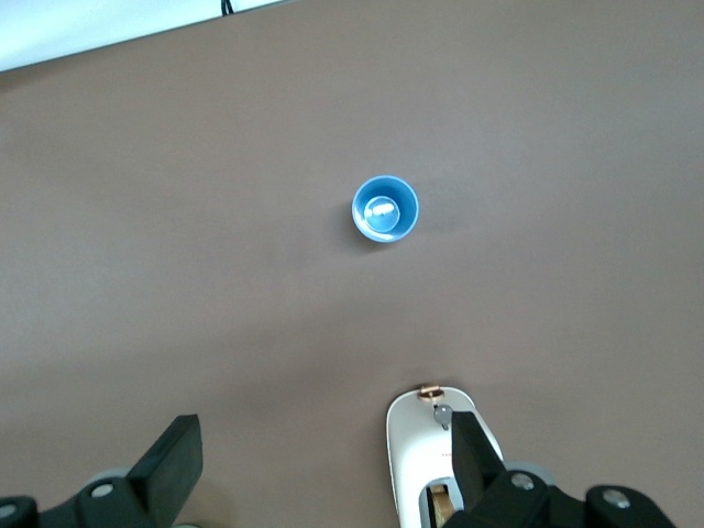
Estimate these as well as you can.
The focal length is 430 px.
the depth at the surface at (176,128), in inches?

roughly 25 in

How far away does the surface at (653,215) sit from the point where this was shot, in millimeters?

roughly 625 mm

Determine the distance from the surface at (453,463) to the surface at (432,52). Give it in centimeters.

roughly 62 cm

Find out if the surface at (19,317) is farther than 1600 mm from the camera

no

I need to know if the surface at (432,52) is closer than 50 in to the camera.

yes

